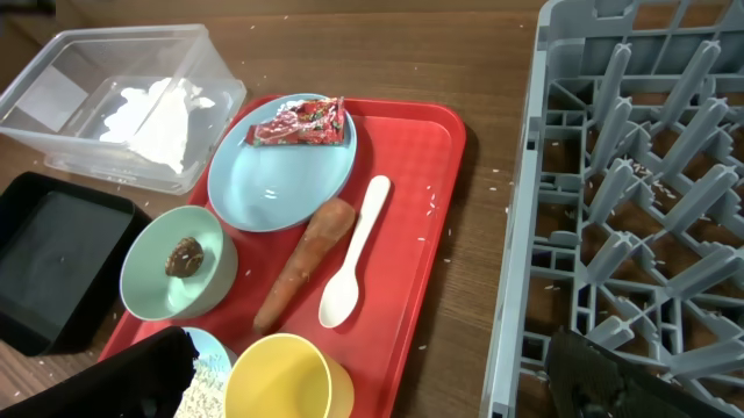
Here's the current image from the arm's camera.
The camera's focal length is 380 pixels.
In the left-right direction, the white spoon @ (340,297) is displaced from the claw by 2.7 cm left.
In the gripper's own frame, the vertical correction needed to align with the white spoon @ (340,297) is 14.3 cm down.
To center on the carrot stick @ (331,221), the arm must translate left.
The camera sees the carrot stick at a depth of 35.1 cm.
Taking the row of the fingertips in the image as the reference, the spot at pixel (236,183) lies above it.
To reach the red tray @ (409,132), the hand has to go right.
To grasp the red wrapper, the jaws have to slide left.
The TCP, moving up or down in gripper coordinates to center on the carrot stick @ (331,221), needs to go 8.6 cm down.
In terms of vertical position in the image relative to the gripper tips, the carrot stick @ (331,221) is further up.
